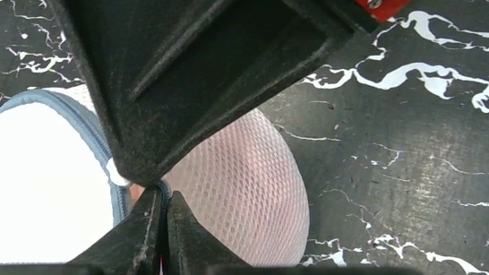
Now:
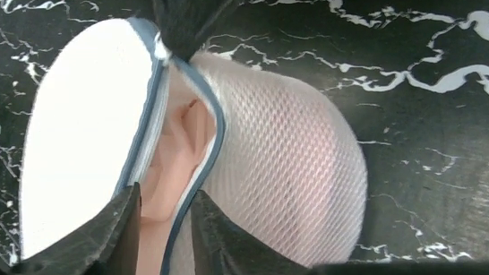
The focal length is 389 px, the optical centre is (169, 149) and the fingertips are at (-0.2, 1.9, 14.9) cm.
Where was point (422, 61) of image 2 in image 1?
[367, 59]
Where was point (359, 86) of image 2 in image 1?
[310, 83]
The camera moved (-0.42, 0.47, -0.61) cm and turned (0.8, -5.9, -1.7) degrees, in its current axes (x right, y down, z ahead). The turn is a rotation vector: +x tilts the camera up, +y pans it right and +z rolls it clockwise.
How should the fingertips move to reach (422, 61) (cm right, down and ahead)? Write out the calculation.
Same point in image 1: (367, 59)
Lens distortion: small
Corrected for the turn = (367, 59) rotated by (-0.8, 5.9, 1.7) degrees = (422, 66)
Parallax in y = 66 − 61 = 5 px, too small to triangulate
Estimated depth ≈ 27.6 cm
Right of the camera ≈ 18.2 cm
Down from the camera ≈ -6.4 cm
Offset = (right, down, depth) − fingertips = (18.2, -6.4, 27.6) − (-0.2, 1.9, 14.9) = (18.4, -8.3, 12.7) cm
Between the fingers? no
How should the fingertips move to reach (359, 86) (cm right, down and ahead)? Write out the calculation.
Same point in image 1: (310, 83)
Lens distortion: small
Corrected for the turn = (310, 83) rotated by (-0.8, 5.9, 1.7) degrees = (359, 91)
Parallax in y = 91 − 86 = 5 px, too small to triangulate
Estimated depth ≈ 29.0 cm
Right of the camera ≈ 14.3 cm
Down from the camera ≈ -4.8 cm
Offset = (right, down, depth) − fingertips = (14.3, -4.8, 29.0) − (-0.2, 1.9, 14.9) = (14.5, -6.7, 14.1) cm
Between the fingers? no
